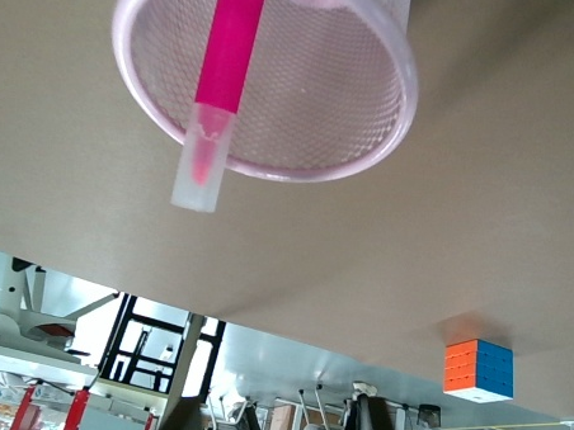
What's the depth to the colour cube located at (476, 368) in centimeters? No need to be exact. Number only.
Answer: 55
Depth-wise, the pink marker located at (227, 41) or the pale pink cup located at (272, 55): which comes first?
Answer: pink marker
Could you estimate how far pixel (518, 298) is from the camera in centimeters? No need to be exact. Number only.
Answer: 45
Can you see whether pixel (241, 80) or pixel (139, 272) is farther from the camera?
Answer: pixel (139, 272)
Any idea how far pixel (139, 272) is from the colour cube located at (476, 368) in centimeters? No need to be exact. Number only.
Answer: 41
Find the distance between pixel (360, 6) and the camera. [centimeters] No need to be exact. Number only.
Answer: 10
